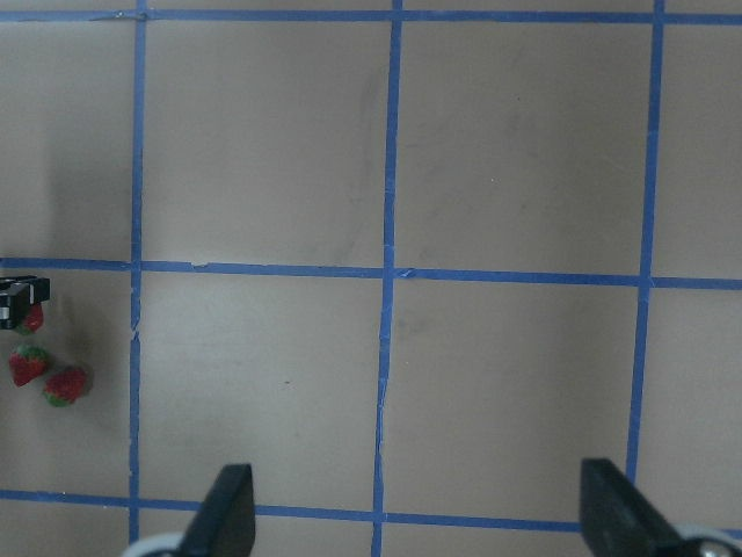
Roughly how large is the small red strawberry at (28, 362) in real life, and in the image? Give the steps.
True span ≈ 3.3 cm
Endpoints: (20, 345), (35, 377)
Span in pixels = √((35 - 20)² + (377 - 345)²) = 35 px
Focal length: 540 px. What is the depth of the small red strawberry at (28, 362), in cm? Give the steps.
Distance = focal length · true span / span in pixels = 540 · 3.3 / 35 = 50.9 cm
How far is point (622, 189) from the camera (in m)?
0.494
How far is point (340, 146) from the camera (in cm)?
50.4
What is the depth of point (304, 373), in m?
0.521
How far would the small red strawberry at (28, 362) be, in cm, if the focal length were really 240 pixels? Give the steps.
Distance = focal length · true span / span in pixels = 240 · 3.3 / 35 = 22.6 cm
